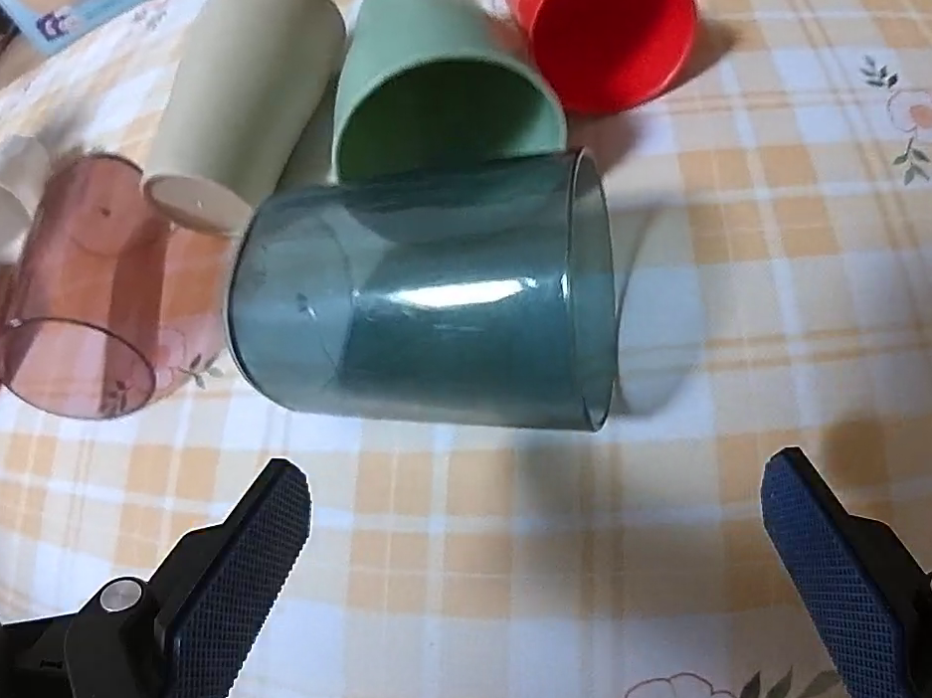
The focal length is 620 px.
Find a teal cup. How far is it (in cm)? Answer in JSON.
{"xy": [460, 296], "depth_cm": 12.8}
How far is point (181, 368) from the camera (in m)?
0.218
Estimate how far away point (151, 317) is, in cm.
20.7
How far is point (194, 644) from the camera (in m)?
0.065
